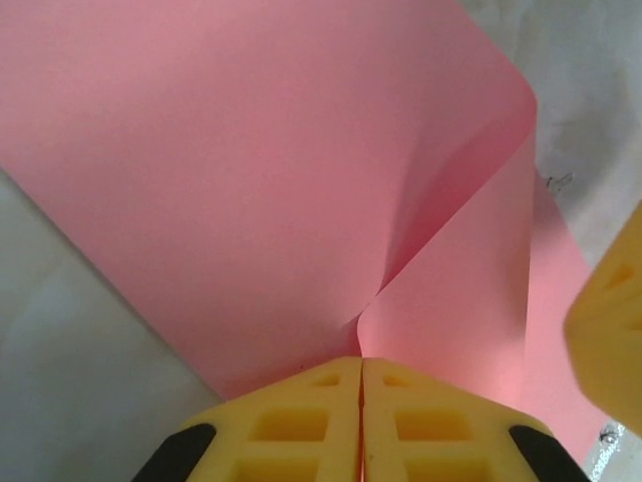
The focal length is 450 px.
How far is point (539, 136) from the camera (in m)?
0.13
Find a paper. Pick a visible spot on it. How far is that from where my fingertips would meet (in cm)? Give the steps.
Where the fingertips would meet: at (362, 378), depth ≈ 9.4 cm
Paper: at (272, 129), depth ≈ 8.9 cm
Ahead = object depth − fingertip depth = 8.9 − 9.4 = -0.5 cm
Right of the fingertips ≈ -1.8 cm
Down from the fingertips ≈ -5.1 cm
Total distance = √(ahead² + right² + down²) = √((-0.5)² + (-1.8)² + (-5.1)²) = 5.4 cm
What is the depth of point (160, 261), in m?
0.08
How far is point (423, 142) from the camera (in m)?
0.11
